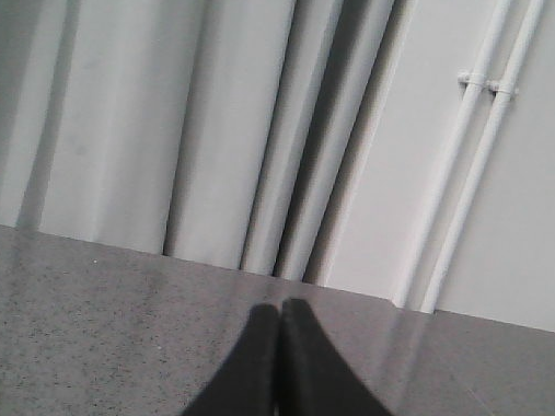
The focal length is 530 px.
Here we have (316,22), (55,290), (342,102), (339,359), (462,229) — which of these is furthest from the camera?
(462,229)

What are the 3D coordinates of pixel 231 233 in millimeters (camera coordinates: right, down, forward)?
(-65, 36, 756)

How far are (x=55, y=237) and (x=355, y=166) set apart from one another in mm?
417

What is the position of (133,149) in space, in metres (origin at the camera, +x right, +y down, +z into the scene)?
(-0.188, -0.076, 0.700)

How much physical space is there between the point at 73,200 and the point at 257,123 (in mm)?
270

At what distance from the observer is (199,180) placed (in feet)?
2.443

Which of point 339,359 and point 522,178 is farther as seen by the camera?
point 522,178

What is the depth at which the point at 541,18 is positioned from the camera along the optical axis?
752 millimetres

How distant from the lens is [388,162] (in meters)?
0.772

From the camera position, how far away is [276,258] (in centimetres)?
80.5

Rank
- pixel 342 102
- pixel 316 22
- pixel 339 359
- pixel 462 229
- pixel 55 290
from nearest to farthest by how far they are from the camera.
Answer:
pixel 339 359
pixel 55 290
pixel 316 22
pixel 342 102
pixel 462 229

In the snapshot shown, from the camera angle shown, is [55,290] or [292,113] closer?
[55,290]

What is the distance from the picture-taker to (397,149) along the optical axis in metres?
0.769

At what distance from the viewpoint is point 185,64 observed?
0.690m

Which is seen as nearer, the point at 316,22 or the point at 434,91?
the point at 316,22

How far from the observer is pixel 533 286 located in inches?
34.54

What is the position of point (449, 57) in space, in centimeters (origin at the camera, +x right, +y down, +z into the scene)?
(24.1, -21.1, 74.5)

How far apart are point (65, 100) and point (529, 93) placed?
2.142ft

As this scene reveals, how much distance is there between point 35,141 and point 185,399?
16.68 inches

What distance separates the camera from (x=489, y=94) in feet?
2.516

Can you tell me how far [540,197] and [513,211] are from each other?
0.157 feet

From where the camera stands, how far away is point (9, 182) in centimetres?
70.8

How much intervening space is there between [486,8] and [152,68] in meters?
0.462
